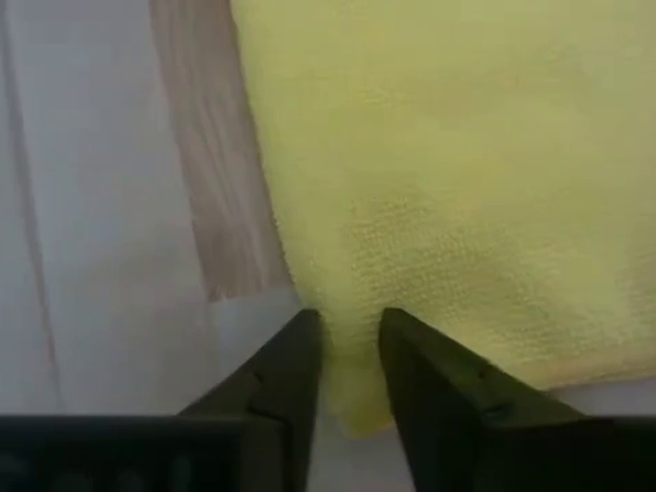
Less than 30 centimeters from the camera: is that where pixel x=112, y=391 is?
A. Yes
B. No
A.
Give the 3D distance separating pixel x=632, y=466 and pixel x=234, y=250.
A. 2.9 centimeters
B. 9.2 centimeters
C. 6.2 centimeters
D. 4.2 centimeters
B.
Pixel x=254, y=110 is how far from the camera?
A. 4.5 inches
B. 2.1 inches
A.
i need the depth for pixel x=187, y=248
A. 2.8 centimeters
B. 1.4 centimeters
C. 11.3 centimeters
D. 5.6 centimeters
C.
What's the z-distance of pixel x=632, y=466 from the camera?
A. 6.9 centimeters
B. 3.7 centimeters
B.
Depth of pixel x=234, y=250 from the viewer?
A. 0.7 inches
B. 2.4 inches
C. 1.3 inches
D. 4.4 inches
D.
